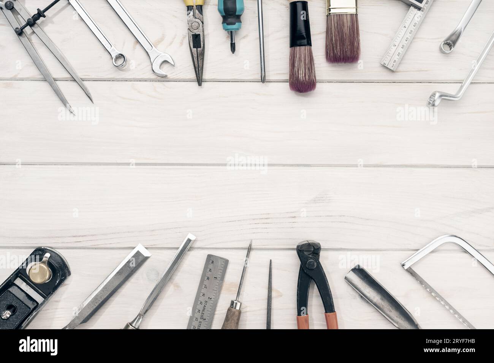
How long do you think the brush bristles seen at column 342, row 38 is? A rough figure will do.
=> Somewhere around 6 cm.
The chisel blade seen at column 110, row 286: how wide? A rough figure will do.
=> About 2 cm.
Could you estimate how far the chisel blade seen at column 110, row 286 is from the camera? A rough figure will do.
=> 58 cm, roughly.
